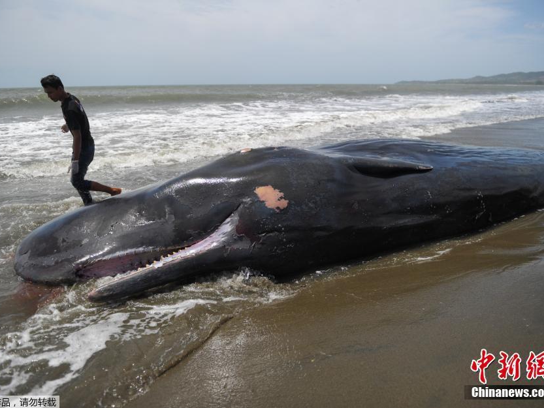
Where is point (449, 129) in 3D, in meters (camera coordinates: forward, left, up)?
(13.79, -6.10, 2.56)

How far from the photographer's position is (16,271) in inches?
154

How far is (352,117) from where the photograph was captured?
56.1 ft

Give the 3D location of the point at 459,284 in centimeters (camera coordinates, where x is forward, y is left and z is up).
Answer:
(357, -167, -72)

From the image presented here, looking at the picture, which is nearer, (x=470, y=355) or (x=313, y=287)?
(x=470, y=355)

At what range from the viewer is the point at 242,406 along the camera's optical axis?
7.58 ft

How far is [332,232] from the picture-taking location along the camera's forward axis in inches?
153

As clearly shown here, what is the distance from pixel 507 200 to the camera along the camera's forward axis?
16.0ft

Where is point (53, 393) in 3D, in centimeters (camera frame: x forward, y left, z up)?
(245, 132, -115)

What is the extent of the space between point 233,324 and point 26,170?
728 centimetres

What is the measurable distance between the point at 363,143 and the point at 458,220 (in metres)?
1.52

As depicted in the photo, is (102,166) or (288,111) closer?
(102,166)

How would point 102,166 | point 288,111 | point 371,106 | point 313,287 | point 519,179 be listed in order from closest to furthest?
point 313,287 < point 519,179 < point 102,166 < point 288,111 < point 371,106

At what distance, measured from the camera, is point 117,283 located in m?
3.36

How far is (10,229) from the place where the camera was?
16.6 ft

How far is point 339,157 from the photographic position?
4.24 m

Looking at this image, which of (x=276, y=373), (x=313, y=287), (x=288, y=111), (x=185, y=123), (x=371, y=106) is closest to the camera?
(x=276, y=373)

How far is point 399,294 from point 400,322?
465 mm

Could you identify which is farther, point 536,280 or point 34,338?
point 536,280

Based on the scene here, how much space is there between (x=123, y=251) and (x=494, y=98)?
3581cm

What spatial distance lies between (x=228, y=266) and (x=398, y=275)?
1.59 meters

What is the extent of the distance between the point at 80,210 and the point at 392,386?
3.24 metres

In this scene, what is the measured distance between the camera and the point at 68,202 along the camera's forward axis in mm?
6105
